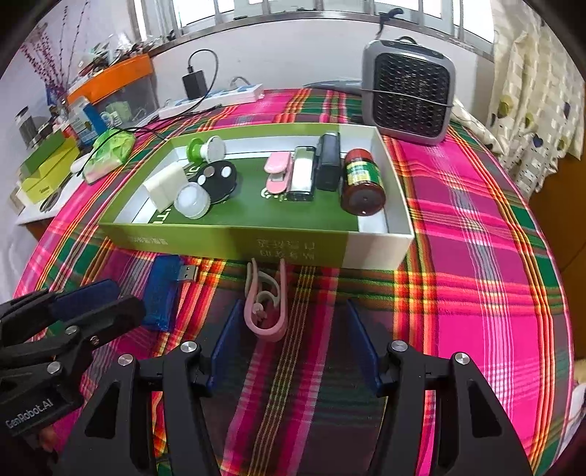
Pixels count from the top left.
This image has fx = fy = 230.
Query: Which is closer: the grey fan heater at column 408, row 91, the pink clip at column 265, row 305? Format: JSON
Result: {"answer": "pink clip"}
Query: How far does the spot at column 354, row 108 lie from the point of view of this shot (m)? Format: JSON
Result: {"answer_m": 0.32}
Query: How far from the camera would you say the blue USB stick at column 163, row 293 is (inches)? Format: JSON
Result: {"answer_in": 5}
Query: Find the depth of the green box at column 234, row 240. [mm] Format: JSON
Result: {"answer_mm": 130}
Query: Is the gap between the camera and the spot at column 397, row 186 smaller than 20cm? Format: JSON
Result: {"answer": true}
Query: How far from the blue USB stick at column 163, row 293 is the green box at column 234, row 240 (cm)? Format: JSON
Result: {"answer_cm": 6}
